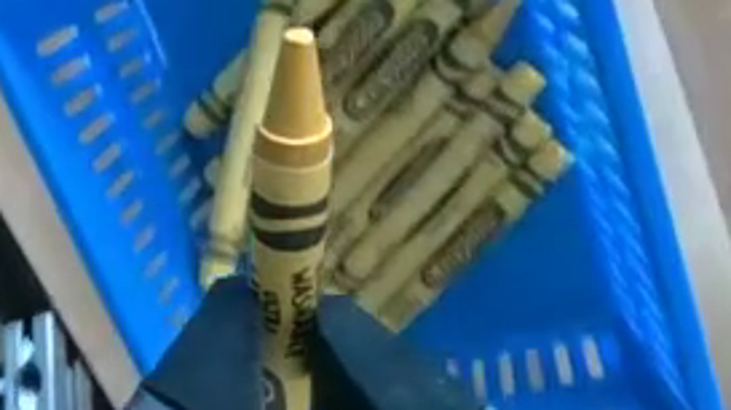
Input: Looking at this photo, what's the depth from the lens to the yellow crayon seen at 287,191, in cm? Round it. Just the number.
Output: 9
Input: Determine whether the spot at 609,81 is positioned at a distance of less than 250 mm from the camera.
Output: yes
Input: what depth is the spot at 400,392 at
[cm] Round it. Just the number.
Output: 8
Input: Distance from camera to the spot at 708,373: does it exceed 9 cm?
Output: yes
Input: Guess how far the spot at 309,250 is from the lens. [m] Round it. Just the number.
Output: 0.10
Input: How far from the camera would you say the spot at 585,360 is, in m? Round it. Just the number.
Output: 0.23
